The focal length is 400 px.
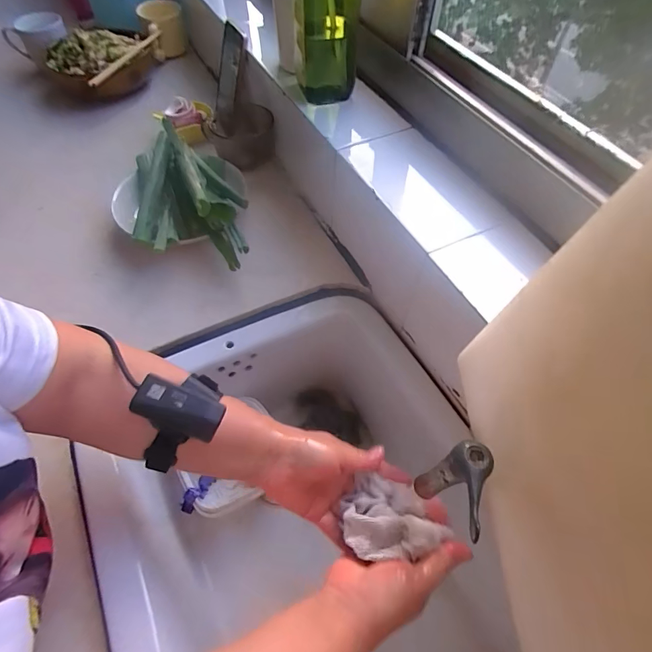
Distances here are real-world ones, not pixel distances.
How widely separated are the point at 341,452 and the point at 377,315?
0.219m

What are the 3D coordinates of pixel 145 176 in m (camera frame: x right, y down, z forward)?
(-0.288, -0.239, 0.644)

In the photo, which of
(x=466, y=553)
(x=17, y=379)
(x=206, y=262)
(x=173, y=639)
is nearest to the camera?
(x=17, y=379)

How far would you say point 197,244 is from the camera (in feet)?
1.952

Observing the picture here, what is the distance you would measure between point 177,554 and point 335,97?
63.6cm

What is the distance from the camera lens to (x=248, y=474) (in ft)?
1.207

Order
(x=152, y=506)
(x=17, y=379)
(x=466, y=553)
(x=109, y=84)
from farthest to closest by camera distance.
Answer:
(x=109, y=84) > (x=152, y=506) > (x=466, y=553) > (x=17, y=379)

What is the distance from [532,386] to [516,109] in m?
0.369

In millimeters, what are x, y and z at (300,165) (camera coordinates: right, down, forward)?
(-45, -285, 718)

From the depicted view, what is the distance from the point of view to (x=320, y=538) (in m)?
0.571

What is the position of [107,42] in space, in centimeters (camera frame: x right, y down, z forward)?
(-41.9, -54.4, 77.5)

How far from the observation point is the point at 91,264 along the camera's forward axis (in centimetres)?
59.2

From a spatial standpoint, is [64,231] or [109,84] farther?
[109,84]

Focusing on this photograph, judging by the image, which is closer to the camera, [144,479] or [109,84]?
[144,479]

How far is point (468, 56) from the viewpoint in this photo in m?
0.527

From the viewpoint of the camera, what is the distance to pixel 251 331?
52.8cm

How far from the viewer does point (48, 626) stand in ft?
1.153

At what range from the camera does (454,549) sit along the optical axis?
339 mm

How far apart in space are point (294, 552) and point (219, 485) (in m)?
0.139

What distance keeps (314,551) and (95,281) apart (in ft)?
1.599

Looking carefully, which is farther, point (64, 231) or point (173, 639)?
point (64, 231)

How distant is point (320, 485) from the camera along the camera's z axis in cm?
38.5

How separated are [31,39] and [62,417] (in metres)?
0.881
